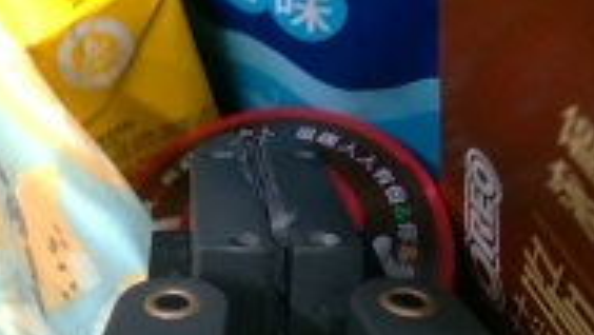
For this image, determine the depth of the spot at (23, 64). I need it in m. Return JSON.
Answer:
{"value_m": 0.111}
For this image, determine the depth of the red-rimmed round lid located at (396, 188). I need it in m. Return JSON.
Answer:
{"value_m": 0.124}
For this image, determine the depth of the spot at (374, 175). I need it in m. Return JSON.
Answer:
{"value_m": 0.125}
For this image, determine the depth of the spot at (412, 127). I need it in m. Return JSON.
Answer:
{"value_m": 0.130}
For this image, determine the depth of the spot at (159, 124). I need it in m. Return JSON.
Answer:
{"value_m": 0.139}
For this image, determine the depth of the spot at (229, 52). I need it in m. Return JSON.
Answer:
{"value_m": 0.142}
